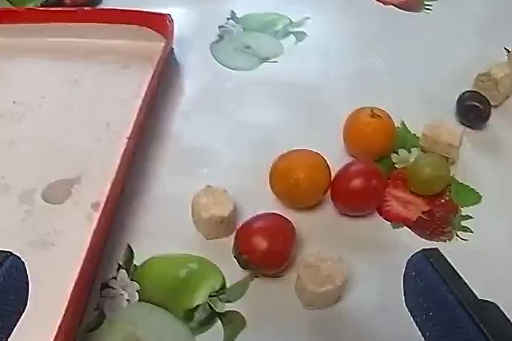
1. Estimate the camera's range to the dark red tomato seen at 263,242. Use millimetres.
225 mm
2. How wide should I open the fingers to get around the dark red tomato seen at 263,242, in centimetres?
3 cm
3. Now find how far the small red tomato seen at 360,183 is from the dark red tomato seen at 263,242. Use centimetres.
7 cm
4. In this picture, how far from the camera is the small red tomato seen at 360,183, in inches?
10 in
